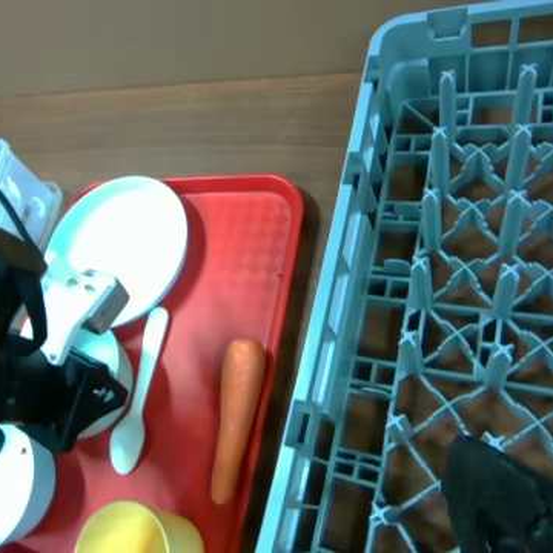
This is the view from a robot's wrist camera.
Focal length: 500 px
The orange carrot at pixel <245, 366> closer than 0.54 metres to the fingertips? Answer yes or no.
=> Yes
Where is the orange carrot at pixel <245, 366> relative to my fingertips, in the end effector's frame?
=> 0.029 metres right, 0.166 metres down and 0.268 metres forward
